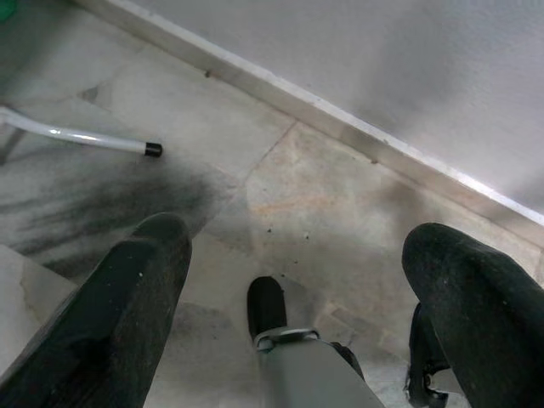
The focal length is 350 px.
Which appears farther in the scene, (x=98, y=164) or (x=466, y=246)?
(x=98, y=164)

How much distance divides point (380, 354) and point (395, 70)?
50.1cm

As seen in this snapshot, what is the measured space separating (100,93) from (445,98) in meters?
0.675

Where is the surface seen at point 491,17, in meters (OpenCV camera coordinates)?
(0.215, -0.188, 0.345)

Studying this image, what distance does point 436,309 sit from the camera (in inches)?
3.38

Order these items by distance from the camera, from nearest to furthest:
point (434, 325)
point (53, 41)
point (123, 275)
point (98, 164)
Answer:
point (123, 275)
point (434, 325)
point (98, 164)
point (53, 41)

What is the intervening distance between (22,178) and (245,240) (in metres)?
0.461

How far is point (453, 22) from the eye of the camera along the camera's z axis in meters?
0.369

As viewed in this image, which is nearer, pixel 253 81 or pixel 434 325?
pixel 434 325

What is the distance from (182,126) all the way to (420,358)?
62.2 centimetres

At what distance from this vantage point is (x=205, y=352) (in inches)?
24.84

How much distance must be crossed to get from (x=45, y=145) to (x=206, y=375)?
559 millimetres

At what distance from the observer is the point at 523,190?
57.7cm

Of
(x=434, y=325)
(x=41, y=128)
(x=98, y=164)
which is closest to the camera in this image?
(x=434, y=325)

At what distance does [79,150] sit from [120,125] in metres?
0.095

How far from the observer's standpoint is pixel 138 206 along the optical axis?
67.4 cm

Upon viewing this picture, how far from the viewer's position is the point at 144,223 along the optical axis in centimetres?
8.9

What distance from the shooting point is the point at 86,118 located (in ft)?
2.360

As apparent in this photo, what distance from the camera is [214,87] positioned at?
2.348ft

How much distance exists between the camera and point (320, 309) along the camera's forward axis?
662 millimetres

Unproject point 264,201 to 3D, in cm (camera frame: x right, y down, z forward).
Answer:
(-2.5, -0.6, 69.0)

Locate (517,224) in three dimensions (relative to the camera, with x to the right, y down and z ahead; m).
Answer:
(0.462, 0.040, 0.663)

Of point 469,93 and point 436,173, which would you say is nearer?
point 469,93
